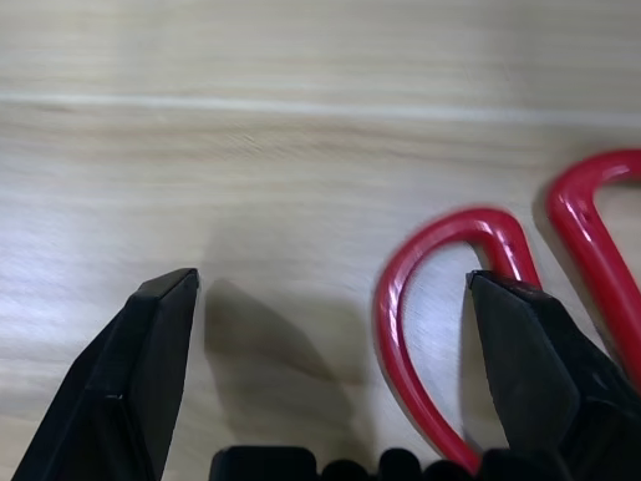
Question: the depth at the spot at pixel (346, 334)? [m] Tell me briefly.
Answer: Somewhere near 0.117 meters.

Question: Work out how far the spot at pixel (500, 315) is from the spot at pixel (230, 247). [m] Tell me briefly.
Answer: They're about 0.065 meters apart.

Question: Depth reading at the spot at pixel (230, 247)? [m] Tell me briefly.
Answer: About 0.122 meters from the camera.

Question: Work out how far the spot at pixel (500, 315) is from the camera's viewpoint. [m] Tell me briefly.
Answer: I'd estimate 0.102 meters.

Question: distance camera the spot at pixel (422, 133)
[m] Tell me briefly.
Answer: The camera is 0.126 meters from the spot at pixel (422, 133).

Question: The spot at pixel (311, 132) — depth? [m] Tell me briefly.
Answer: 0.128 meters.

